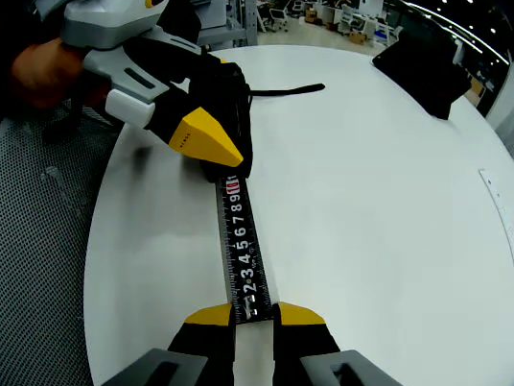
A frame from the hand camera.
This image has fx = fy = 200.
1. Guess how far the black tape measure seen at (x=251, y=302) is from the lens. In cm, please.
about 10.6 centimeters
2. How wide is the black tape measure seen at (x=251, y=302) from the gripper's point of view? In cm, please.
about 2.3 centimeters
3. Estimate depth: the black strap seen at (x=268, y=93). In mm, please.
about 254 millimeters
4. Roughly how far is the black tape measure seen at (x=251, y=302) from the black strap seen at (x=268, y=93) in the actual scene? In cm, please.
about 25.7 centimeters
